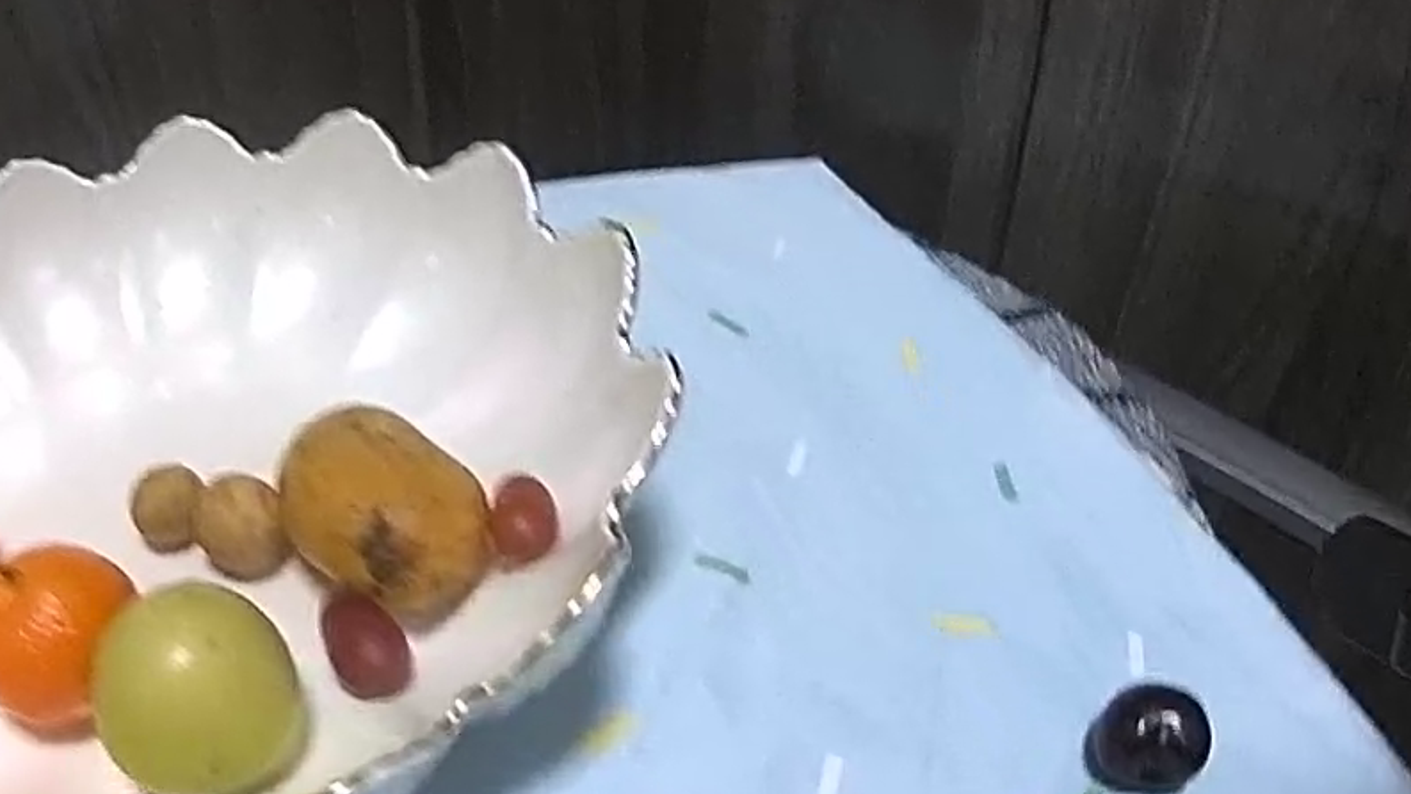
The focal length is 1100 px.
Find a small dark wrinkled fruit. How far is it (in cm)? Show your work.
Location: (370, 657)
Opposite edges: (340, 594), (391, 697)
Size in pixels = sqrt((391 - 340)^2 + (697 - 594)^2) = 115 px
Real size ≈ 2.8 cm
Distance from the camera = focal length * real size / size in pixels = 1100 * 2.8 / 115 = 26.8 cm
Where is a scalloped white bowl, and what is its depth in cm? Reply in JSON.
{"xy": [193, 303], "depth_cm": 35.6}
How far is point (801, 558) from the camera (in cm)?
29.9
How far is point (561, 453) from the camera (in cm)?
28.7
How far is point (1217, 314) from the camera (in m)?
0.390
